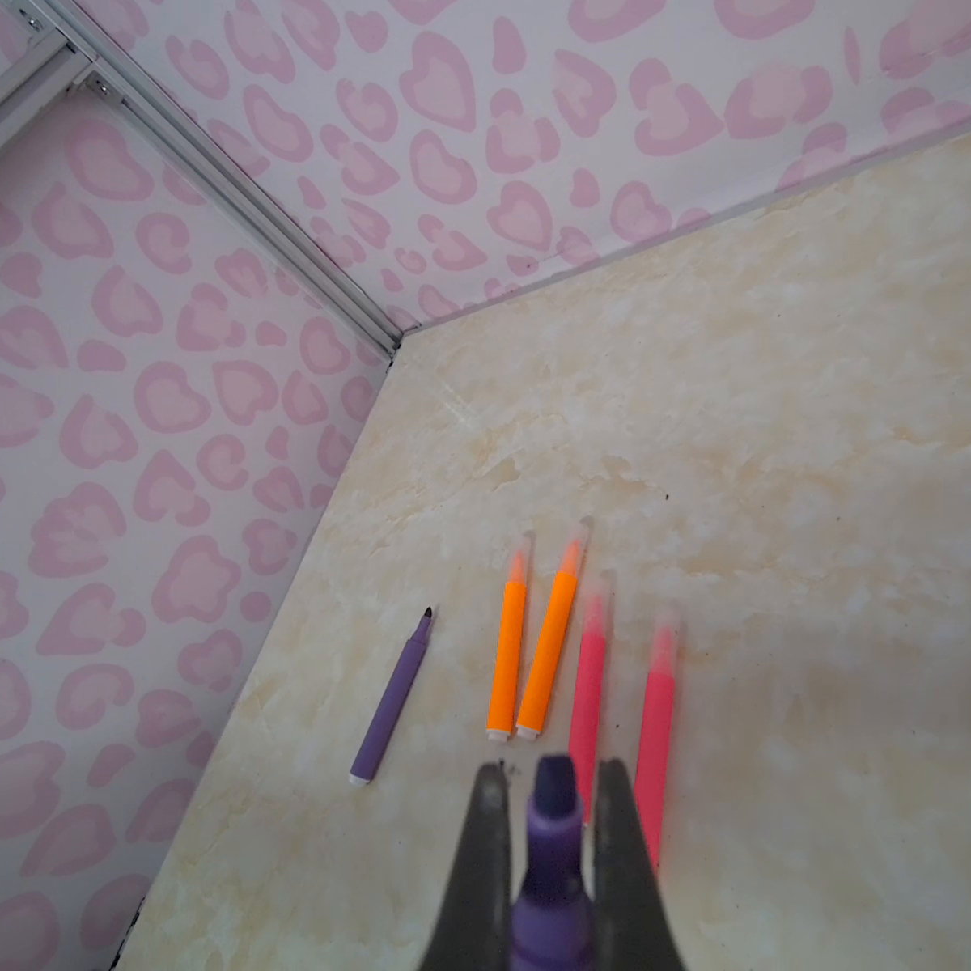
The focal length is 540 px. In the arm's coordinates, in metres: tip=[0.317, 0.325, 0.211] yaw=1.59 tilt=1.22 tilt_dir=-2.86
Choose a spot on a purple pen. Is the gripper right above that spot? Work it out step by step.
Purple pen: at (401, 679)
Spot straight below the gripper: (819, 880)
Gap right in the picture ~ -0.256 m
Gap up in the picture ~ 0.128 m
Picture right, in the arm's axes = (cos(yaw), sin(yaw)) = (cos(1.59), sin(1.59)) = (-0.019, 1.000)
Picture up, in the arm's axes = (-sin(yaw), cos(yaw)) = (-1.000, -0.019)
Move = gap right * picture right + gap up * picture up = -0.256 * (-0.019, 1.000) + 0.128 * (-1.000, -0.019) = (-0.123, -0.258) m
Goal = tip + move = (0.317, 0.325) + (-0.123, -0.258) = (0.194, 0.067) m
Length of the move = sqrt((-0.123)**2 + (-0.258)**2) = 0.286 m
Lined up (within 0.02 m)? 0.286 >= 0.02, so no
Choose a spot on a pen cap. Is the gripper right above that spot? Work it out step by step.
Pen cap: at (585, 527)
Spot straight below the gripper: (819, 880)
Gap right in the picture ~ -0.097 m
Gap up in the picture ~ 0.199 m
Picture right, in the arm's axes = (cos(yaw), sin(yaw)) = (cos(1.59), sin(1.59)) = (-0.019, 1.000)
Picture up, in the arm's axes = (-sin(yaw), cos(yaw)) = (-1.000, -0.019)
Move = gap right * picture right + gap up * picture up = -0.097 * (-0.019, 1.000) + 0.199 * (-1.000, -0.019) = (-0.197, -0.101) m
Goal = tip + move = (0.317, 0.325) + (-0.197, -0.101) = (0.120, 0.224) m
Length of the move = sqrt((-0.197)**2 + (-0.101)**2) = 0.221 m
Lined up (within 0.02 m)? 0.221 >= 0.02, so no
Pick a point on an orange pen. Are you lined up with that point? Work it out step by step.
Orange pen: at (547, 652)
Spot straight below the gripper: (819, 880)
Gap right in the picture ~ -0.125 m
Gap up in the picture ~ 0.116 m
Picture right, in the arm's axes = (cos(yaw), sin(yaw)) = (cos(1.59), sin(1.59)) = (-0.019, 1.000)
Picture up, in the arm's axes = (-sin(yaw), cos(yaw)) = (-1.000, -0.019)
Move = gap right * picture right + gap up * picture up = -0.125 * (-0.019, 1.000) + 0.116 * (-1.000, -0.019) = (-0.114, -0.127) m
Goal = tip + move = (0.317, 0.325) + (-0.114, -0.127) = (0.203, 0.198) m
Length of the move = sqrt((-0.114)**2 + (-0.127)**2) = 0.171 m
Lined up (within 0.02 m)? 0.171 >= 0.02, so no
